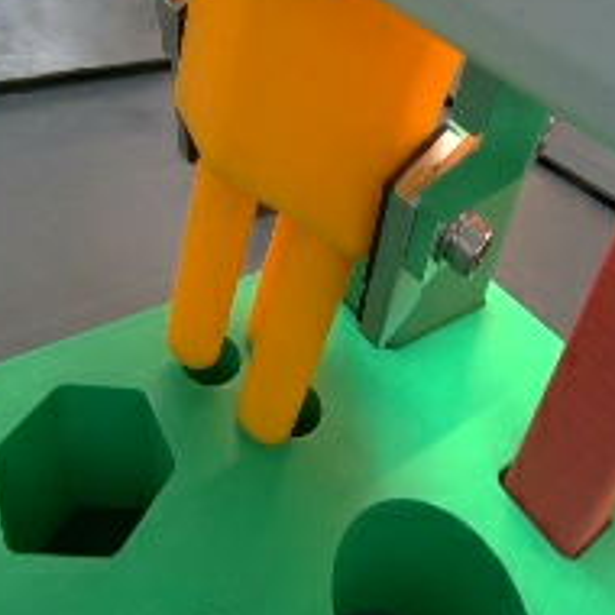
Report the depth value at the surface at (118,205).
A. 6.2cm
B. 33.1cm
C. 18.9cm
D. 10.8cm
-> B
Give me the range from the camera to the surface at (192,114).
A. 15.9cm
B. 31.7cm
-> A
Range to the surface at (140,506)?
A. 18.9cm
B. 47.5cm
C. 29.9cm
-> A
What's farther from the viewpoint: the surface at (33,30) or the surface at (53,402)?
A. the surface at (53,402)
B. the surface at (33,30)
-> B
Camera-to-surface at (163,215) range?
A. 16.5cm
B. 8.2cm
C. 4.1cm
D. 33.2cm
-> D
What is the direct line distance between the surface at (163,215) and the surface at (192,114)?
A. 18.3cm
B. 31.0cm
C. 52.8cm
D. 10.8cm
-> A
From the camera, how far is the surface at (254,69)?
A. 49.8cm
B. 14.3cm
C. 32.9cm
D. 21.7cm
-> B
